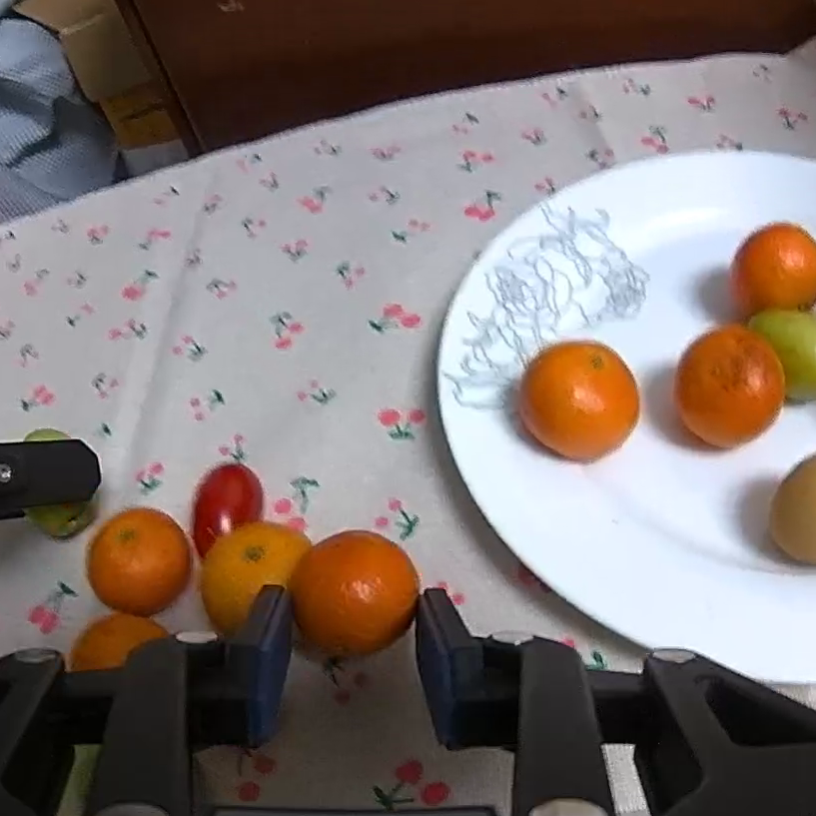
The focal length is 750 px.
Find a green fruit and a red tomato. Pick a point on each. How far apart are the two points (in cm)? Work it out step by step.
Green fruit: at (810, 351), depth ≈ 17.4 cm
Red tomato: at (228, 499), depth ≈ 21.1 cm
Gap across the image ≈ 16.5 cm
Depth gap = 21.1 - 17.4 = 3.7 cm
Straight-line distance = √(gap across the image² + depth gap²) = √(16.5² + 3.7²) = 16.9 cm
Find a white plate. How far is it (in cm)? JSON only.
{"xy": [655, 540], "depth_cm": 17.3}
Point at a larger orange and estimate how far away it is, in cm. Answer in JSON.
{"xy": [727, 378], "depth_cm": 17.3}
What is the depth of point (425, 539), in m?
0.203
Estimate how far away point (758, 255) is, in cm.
19.3
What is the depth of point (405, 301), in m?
0.265
